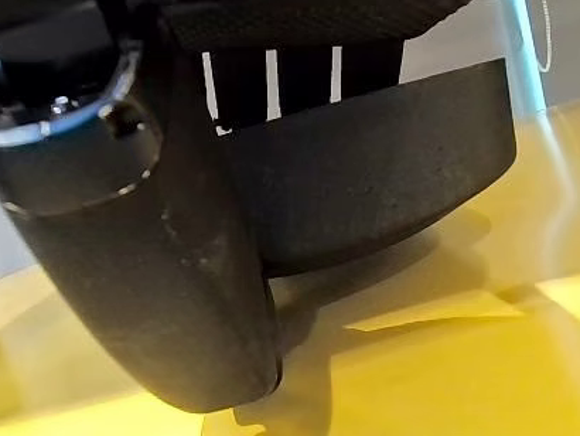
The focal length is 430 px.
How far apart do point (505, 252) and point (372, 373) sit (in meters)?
0.065

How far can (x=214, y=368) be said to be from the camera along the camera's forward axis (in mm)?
74

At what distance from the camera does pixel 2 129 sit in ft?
0.164

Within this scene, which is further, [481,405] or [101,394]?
[101,394]

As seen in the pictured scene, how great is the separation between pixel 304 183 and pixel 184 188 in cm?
3.8

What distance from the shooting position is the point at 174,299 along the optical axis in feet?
0.208

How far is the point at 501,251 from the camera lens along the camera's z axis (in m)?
0.141

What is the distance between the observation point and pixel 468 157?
96mm

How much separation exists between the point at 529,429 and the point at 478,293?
4.8cm

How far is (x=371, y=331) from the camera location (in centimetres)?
12.0

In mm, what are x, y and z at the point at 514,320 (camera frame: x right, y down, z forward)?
(54, 25, 109)

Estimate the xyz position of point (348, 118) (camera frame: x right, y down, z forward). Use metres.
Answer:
(0.012, -0.021, 0.089)

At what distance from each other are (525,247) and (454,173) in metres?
0.061

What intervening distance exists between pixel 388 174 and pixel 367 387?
0.049 meters

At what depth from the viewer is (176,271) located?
0.061 meters

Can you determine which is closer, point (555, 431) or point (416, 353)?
point (555, 431)

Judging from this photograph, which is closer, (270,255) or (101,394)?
(270,255)

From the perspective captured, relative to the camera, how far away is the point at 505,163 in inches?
4.13

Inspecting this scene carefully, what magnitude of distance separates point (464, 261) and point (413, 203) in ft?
0.190

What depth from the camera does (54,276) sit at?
61 millimetres

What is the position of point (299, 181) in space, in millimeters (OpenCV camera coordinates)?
(2, -8, 90)
